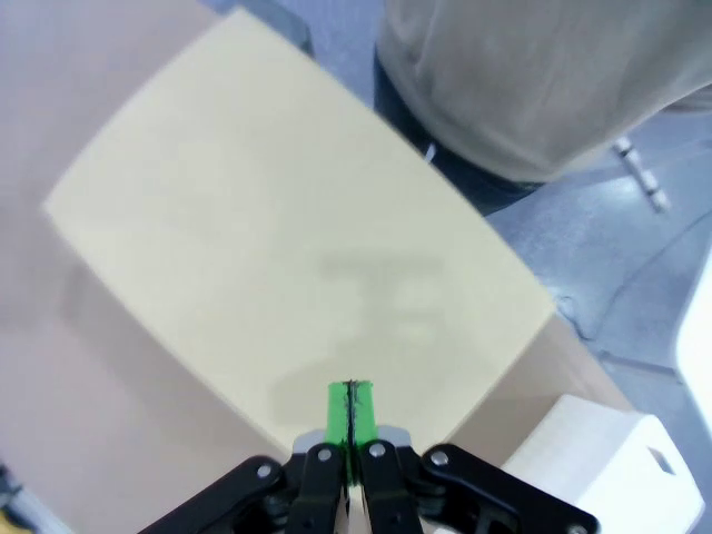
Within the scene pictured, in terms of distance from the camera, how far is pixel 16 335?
407 mm

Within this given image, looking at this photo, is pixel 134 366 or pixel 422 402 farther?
pixel 134 366

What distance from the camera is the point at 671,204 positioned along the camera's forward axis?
1256 mm

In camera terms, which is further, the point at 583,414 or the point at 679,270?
the point at 679,270

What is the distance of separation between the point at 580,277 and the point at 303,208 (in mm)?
1352

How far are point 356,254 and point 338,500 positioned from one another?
17.3 centimetres

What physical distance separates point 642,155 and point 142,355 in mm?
1724

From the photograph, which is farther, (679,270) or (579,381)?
(679,270)

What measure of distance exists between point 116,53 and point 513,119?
46.8 cm

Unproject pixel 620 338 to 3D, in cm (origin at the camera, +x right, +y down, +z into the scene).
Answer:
(102.1, 22.2, 128.9)

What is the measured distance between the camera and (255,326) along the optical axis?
9.30 inches

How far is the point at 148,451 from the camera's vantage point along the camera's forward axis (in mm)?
394

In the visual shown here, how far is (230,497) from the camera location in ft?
0.273

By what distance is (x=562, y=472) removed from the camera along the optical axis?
296mm

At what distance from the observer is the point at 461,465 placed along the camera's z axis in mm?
92

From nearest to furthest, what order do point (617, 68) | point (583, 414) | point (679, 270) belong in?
point (617, 68) < point (583, 414) < point (679, 270)

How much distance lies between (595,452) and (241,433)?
33.8cm

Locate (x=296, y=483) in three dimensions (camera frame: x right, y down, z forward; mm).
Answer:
(-13, 51, 93)

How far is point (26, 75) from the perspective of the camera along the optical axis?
0.398 m

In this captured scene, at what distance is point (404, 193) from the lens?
24.7cm

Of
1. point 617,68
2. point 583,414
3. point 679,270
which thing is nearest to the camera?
point 617,68

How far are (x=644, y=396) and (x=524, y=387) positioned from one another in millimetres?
1419

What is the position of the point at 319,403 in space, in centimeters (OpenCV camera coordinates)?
(-1.8, 7.4, 23.7)
